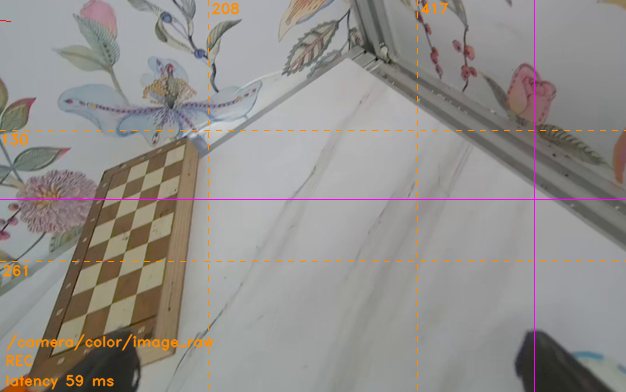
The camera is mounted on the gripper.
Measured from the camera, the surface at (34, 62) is 42.4 cm away.
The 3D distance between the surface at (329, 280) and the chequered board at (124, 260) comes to 20.3 cm.
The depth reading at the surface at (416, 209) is 34.1 cm.
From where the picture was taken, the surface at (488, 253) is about 29.6 cm away.
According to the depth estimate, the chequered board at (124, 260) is 39.4 cm from the camera.
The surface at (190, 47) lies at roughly 48.3 cm from the camera.
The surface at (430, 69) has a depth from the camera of 50.0 cm.
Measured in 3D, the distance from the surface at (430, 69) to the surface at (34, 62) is 47.0 cm.
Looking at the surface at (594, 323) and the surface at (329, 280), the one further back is the surface at (329, 280).
